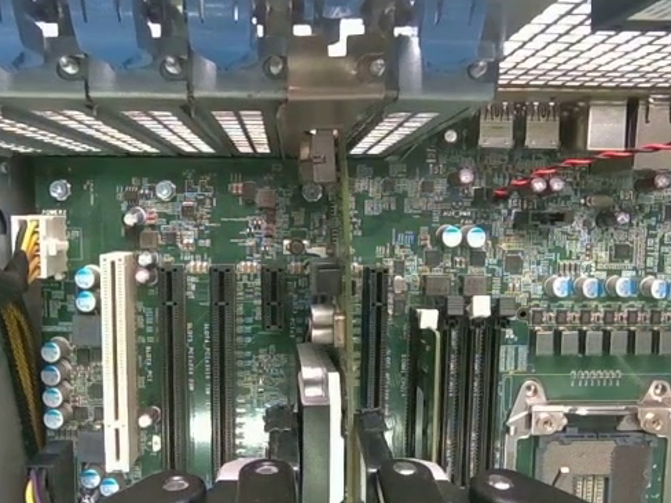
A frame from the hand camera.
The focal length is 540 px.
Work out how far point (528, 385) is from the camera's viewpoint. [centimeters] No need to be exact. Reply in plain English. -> It's roughly 23 centimeters from the lens.
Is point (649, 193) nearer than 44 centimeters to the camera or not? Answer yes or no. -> Yes
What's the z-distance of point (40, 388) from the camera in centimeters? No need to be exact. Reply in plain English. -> It's 21 centimeters away.
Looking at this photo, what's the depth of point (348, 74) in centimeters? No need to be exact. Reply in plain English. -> I'd say 11 centimeters.
